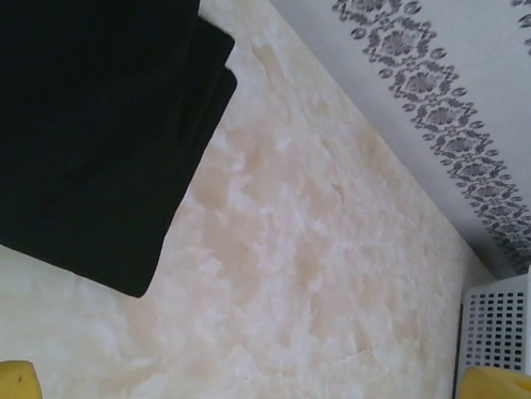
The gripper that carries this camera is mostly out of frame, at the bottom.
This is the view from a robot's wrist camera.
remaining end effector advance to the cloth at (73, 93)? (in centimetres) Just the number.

16.6

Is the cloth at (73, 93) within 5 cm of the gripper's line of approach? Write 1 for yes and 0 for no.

0

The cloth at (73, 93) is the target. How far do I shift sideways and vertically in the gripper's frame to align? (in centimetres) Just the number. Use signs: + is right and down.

[-9.5, -4.0]

